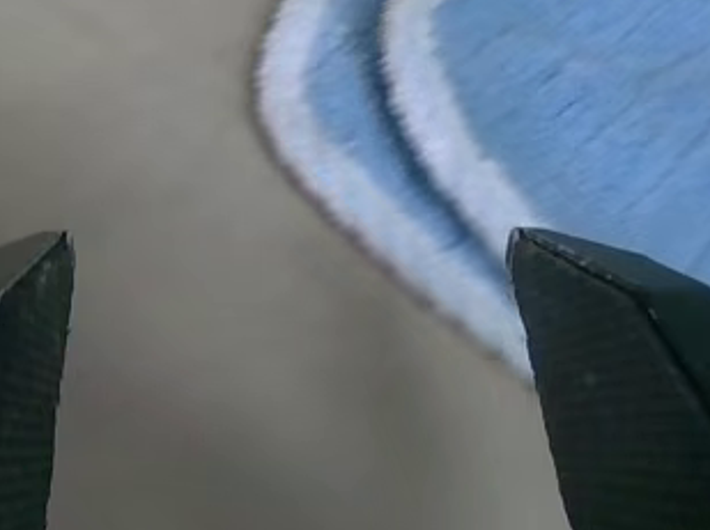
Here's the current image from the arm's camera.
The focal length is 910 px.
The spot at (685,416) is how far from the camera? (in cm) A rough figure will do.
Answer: 7 cm
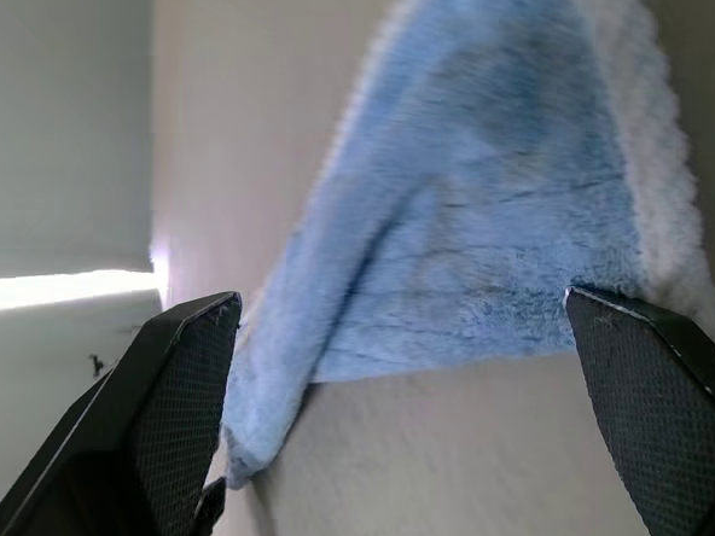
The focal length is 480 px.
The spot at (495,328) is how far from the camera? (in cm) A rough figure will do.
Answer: 12 cm
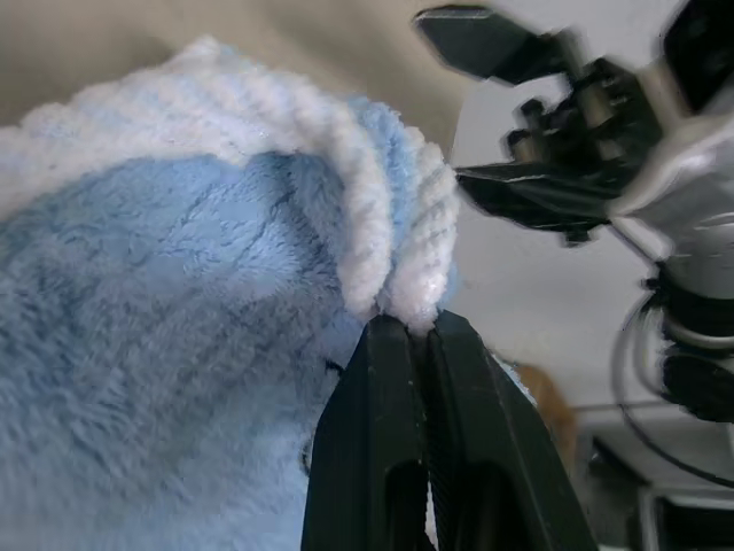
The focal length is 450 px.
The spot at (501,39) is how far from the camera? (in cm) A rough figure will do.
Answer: 19 cm
